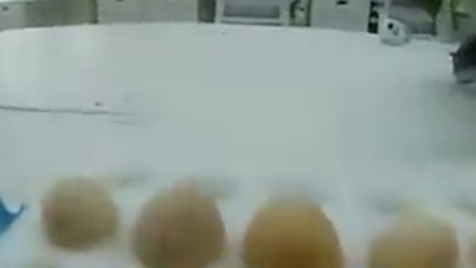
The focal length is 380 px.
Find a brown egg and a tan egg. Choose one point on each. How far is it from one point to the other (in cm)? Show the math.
Brown egg: pixel (178, 234), depth ≈ 14.3 cm
Tan egg: pixel (292, 251), depth ≈ 14.0 cm
Offset in the image plane ≈ 4.6 cm
Depth offset = 14.3 − 14.0 = 0.3 cm
Total distance = √(offset in the image plane² + depth offset²) = √(4.6² + 0.3²) = 4.6 cm
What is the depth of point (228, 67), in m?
0.526
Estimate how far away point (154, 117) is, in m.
0.353
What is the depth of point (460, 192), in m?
0.258
